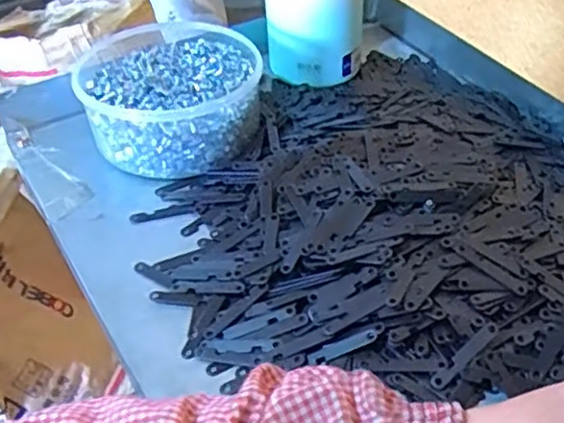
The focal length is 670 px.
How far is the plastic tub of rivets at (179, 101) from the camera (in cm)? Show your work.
Opposite edges: (71, 87), (259, 87)
Real span ~ 16.4 cm
Span in the image = 259 - 71 = 188 px
Depth = focal length * real span / span in the image = 670 * 16.4 / 188 = 58.4 cm
